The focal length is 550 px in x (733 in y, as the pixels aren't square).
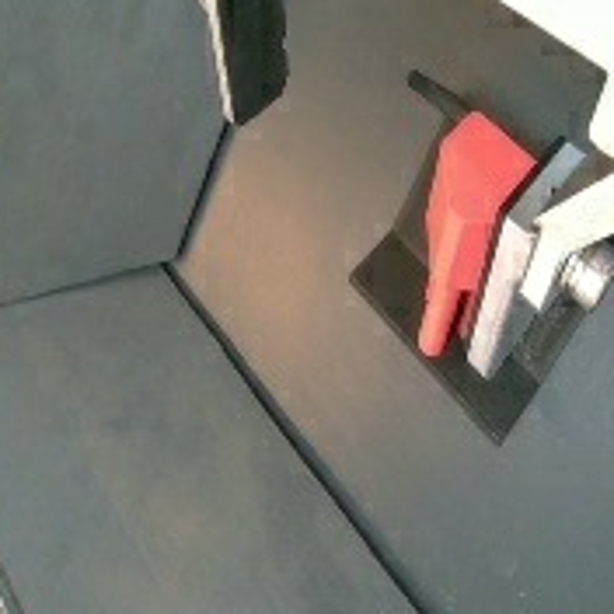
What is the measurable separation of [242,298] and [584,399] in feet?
0.851

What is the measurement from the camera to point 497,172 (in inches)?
9.73

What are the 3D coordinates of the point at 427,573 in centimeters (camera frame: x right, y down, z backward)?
(8.4, 13.9, -37.4)

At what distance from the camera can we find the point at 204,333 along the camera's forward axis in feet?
1.514

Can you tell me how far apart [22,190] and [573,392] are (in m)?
0.422

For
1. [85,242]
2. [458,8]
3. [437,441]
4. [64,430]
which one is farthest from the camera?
[85,242]

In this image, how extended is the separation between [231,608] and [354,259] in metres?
0.201

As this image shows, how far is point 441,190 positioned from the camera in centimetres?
25.5

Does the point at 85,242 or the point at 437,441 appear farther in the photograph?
the point at 85,242

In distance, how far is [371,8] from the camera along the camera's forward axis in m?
0.364

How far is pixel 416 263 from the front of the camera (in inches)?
13.81

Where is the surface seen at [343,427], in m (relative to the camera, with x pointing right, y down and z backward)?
(0.028, 0.067, -0.403)

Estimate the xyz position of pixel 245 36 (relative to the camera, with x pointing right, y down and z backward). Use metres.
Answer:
(-0.016, -0.055, -0.149)

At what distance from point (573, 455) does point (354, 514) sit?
0.160 metres

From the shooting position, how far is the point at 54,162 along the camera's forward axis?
1.439 feet

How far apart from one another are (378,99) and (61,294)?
0.304 m

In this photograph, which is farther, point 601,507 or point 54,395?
point 54,395

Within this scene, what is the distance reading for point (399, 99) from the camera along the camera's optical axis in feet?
1.174

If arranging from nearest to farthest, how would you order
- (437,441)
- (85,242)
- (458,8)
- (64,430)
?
(458,8)
(437,441)
(64,430)
(85,242)

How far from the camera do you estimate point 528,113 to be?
0.314 m

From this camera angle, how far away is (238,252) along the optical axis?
44.6 centimetres

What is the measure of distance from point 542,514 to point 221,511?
22.2 centimetres

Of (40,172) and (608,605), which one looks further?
(40,172)
